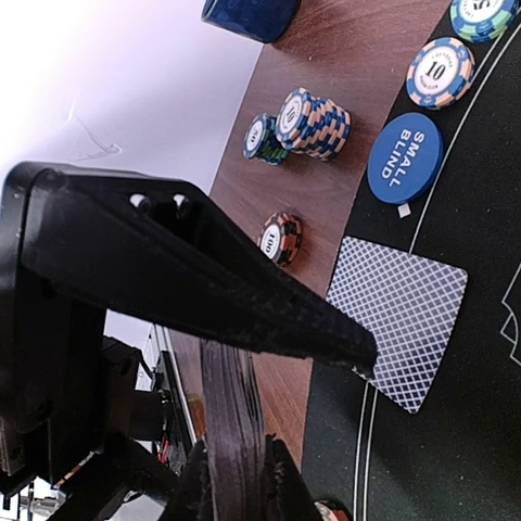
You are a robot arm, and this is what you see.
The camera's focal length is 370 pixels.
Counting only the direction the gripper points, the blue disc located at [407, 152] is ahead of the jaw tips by 10.6 cm.
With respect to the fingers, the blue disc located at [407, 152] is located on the right.
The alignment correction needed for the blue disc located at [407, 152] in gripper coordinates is 8.1 cm right and 6.9 cm up.
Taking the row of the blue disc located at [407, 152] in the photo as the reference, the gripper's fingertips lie below it.
